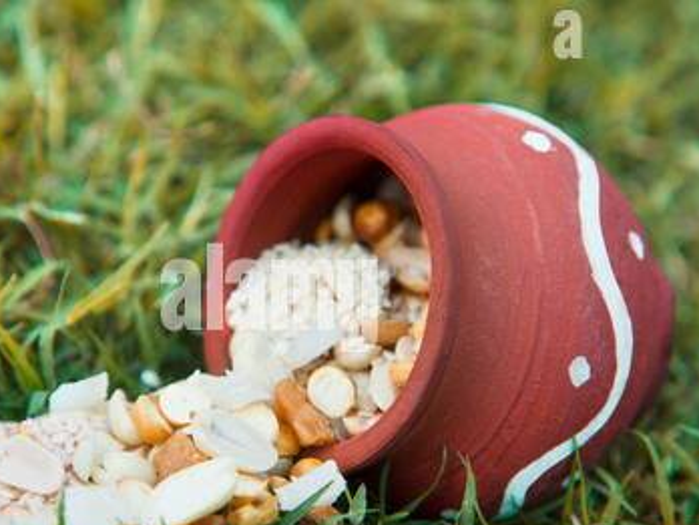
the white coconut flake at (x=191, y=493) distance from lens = 8.4 in
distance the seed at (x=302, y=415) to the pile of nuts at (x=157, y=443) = 1.1 in
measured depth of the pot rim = 8.4 in
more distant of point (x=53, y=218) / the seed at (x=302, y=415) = Point (x=53, y=218)
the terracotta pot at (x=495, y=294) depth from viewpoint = 8.6 in
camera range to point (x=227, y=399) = 9.1 in
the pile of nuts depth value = 9.0 in
